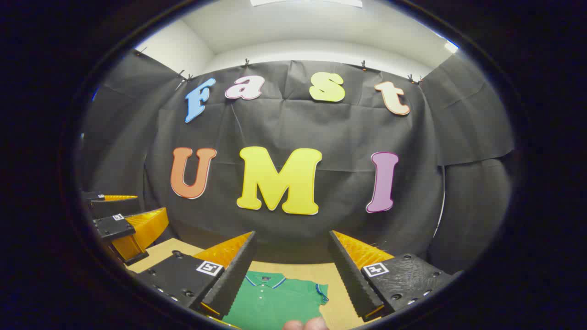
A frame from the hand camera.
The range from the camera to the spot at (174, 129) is twenty-six inches.
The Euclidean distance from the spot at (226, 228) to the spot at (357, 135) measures thirty-two inches.
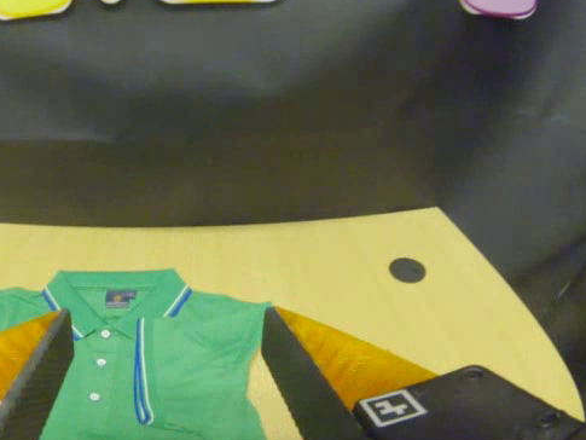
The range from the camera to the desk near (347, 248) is twenty-three inches.
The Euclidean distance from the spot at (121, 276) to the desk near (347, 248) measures thirteen inches.
